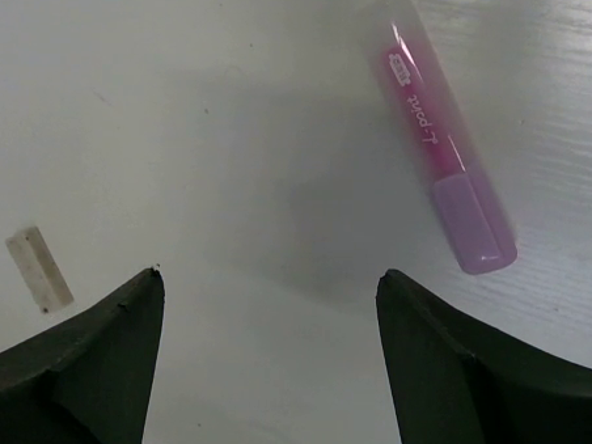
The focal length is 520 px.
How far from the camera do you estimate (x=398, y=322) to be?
12.6 cm

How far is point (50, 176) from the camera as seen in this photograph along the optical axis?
0.976 feet

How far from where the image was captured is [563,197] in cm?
20.3

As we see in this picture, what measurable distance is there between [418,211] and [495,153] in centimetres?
4.0

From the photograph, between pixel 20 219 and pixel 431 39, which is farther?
pixel 20 219

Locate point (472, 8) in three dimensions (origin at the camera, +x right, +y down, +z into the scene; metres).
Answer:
(0.066, -0.080, 0.192)

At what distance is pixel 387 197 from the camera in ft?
0.750

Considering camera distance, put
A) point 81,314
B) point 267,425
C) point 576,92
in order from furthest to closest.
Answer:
1. point 267,425
2. point 576,92
3. point 81,314

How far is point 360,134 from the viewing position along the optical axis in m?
0.223

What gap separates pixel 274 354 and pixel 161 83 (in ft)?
0.503

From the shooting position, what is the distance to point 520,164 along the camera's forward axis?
8.06 inches

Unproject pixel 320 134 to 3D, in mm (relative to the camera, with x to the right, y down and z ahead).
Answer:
(11, -39, 230)

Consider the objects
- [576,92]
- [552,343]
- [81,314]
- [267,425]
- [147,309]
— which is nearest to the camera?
[81,314]

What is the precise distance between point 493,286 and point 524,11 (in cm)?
11.1

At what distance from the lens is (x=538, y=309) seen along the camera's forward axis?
22.1cm

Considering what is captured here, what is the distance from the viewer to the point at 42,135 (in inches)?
11.38

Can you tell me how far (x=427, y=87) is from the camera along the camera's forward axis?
0.655 feet

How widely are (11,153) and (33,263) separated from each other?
0.225ft

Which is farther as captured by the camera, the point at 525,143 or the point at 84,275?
the point at 84,275

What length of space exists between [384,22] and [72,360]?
0.174 meters

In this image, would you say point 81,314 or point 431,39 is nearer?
point 81,314

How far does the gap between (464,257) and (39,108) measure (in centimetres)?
23.8

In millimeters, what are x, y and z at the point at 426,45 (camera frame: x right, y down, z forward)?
(51, -70, 202)
